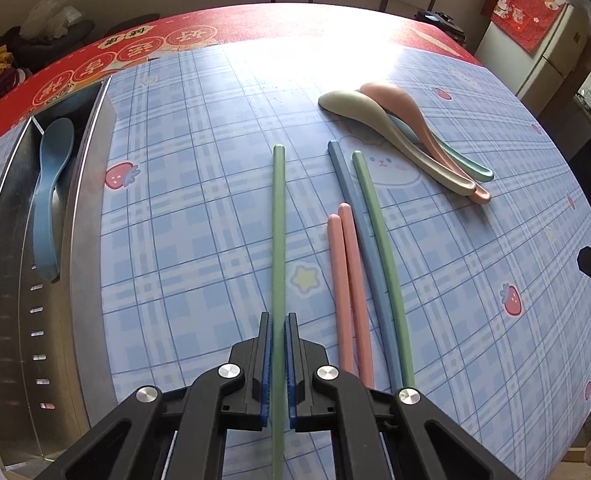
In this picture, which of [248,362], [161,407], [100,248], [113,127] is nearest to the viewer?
[161,407]

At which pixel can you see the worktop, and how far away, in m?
[201, 224], 0.146 m

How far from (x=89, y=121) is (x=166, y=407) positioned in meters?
0.17

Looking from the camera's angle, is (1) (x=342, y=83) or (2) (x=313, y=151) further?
(1) (x=342, y=83)

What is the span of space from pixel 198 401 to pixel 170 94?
0.24m

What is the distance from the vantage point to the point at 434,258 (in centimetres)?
15.6

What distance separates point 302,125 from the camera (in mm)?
191

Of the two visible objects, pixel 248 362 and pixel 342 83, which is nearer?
pixel 248 362

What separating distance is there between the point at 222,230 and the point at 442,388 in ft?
0.52

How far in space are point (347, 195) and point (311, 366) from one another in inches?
4.28

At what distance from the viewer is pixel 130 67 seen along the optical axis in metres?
0.22

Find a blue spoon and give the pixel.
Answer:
[50,189]

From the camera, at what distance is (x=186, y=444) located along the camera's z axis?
44mm

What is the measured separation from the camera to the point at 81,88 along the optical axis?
141mm

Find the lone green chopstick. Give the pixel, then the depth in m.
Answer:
[278, 241], 0.147 m

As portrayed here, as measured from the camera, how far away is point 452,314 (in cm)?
14.1

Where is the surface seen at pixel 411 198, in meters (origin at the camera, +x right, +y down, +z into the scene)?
(0.082, -0.029, 0.174)

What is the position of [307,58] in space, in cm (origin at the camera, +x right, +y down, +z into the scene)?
(1.7, -19.9, 24.4)

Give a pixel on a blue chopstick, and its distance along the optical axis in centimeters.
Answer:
[365,244], 14.8 centimeters

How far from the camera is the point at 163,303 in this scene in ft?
0.41

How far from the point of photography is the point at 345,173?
0.17 m
